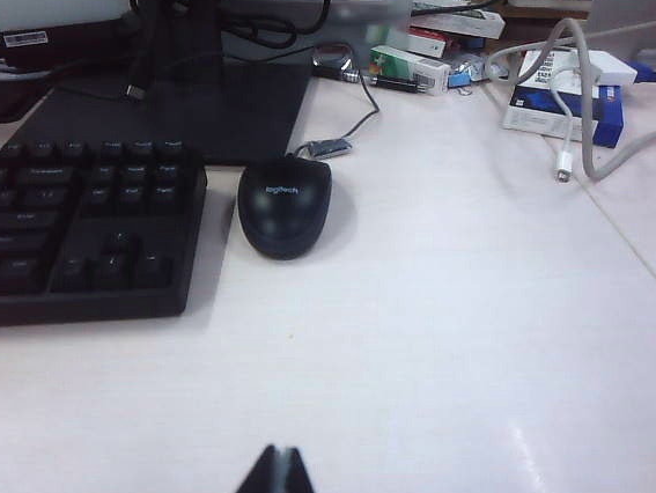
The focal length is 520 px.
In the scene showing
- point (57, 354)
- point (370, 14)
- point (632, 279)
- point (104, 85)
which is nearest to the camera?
point (57, 354)

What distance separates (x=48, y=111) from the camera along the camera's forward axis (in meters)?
0.47

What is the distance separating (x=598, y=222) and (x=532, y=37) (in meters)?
0.38

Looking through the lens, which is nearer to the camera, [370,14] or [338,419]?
[338,419]

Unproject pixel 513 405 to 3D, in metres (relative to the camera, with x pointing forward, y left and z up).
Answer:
(0.247, -0.087, -0.075)

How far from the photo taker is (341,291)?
1.007 ft

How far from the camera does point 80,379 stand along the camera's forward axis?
0.26 m

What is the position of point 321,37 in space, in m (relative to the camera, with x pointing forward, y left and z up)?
(0.571, 0.008, 0.227)

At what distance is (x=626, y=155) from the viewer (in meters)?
0.44

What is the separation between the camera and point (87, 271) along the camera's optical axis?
0.899 ft

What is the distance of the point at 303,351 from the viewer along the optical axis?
270 mm

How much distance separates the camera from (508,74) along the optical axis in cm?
58.2

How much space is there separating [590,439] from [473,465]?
0.184 feet

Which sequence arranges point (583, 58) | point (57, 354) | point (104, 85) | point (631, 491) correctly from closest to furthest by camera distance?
point (631, 491) < point (57, 354) < point (583, 58) < point (104, 85)

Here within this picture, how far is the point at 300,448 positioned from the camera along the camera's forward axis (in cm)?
22.9

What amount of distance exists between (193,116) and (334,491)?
0.35 m

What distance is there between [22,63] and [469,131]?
1.455 ft

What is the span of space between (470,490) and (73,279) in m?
0.21

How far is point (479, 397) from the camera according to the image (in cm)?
25.0

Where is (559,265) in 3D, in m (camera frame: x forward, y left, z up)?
(0.328, -0.145, -0.012)

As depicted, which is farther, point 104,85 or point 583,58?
point 104,85

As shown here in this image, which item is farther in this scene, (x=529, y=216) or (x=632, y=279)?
(x=529, y=216)

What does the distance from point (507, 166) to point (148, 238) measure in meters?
0.29
